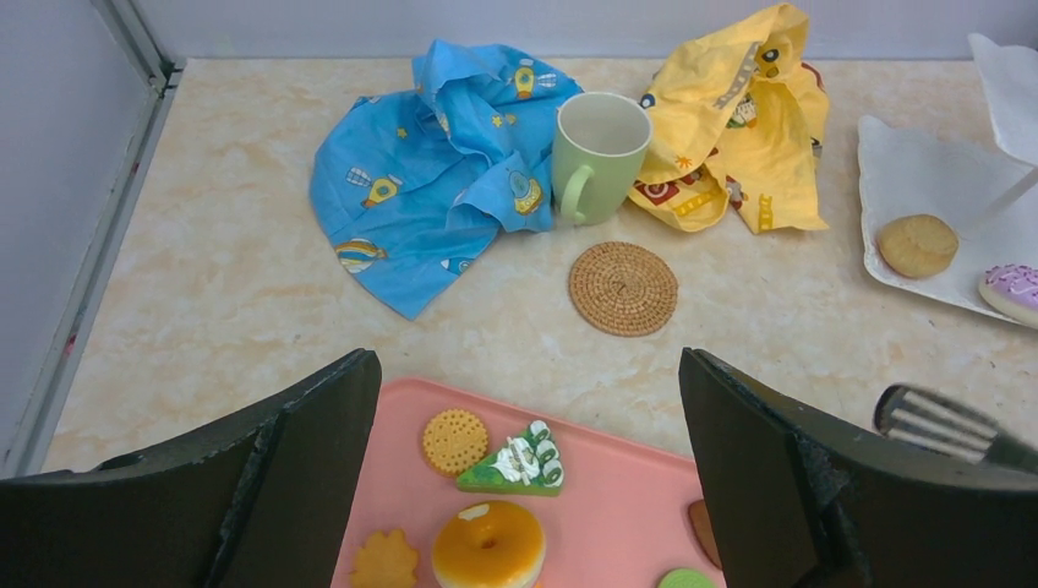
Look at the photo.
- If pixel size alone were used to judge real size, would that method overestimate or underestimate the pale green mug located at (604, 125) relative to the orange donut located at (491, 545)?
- Underestimate
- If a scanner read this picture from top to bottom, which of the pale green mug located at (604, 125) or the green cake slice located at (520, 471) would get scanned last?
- The green cake slice
